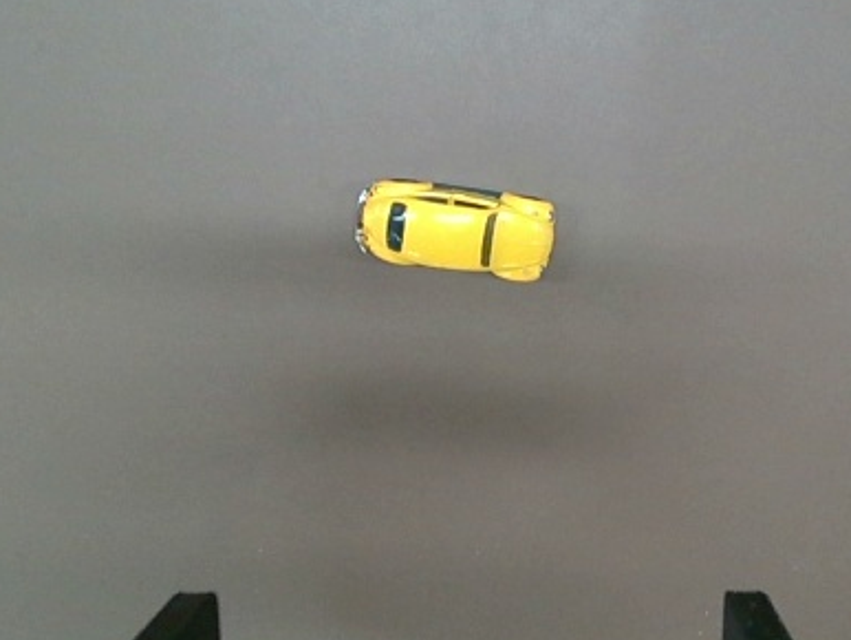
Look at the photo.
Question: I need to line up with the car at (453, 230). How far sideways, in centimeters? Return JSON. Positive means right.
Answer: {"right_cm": -3.1}

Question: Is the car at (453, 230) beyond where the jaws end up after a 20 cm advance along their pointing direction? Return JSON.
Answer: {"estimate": true}

